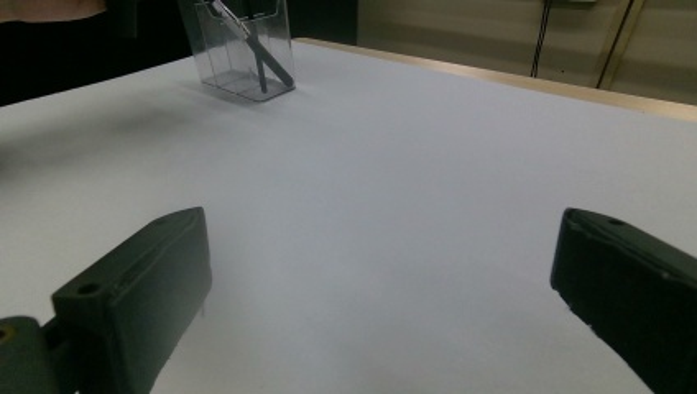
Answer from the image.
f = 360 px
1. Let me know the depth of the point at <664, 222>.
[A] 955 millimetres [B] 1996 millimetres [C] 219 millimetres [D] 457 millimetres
[C]
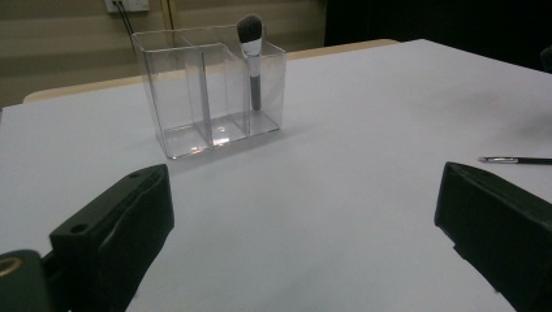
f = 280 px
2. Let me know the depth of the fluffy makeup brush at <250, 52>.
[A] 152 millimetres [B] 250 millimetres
[B]
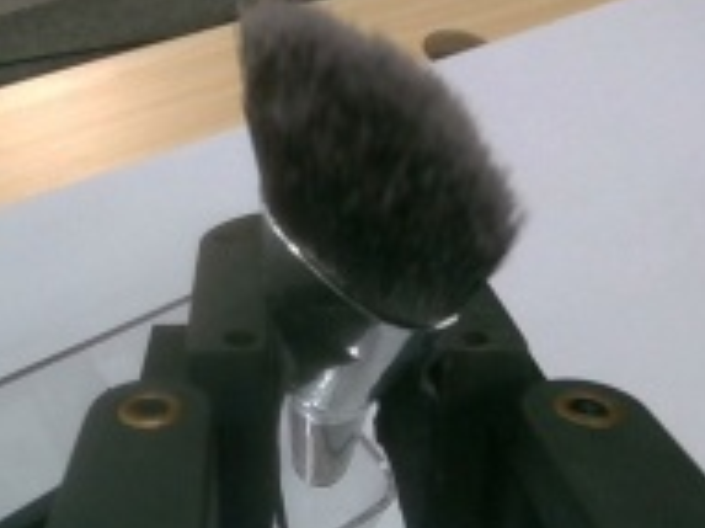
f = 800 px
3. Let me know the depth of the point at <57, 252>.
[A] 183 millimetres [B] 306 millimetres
[B]
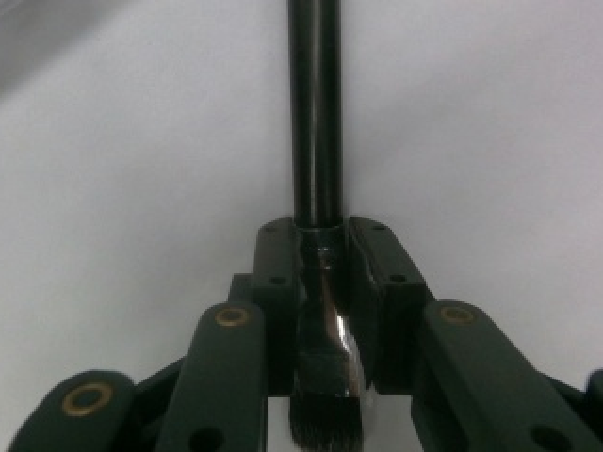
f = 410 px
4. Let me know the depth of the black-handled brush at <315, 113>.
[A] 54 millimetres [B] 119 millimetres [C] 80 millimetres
[C]
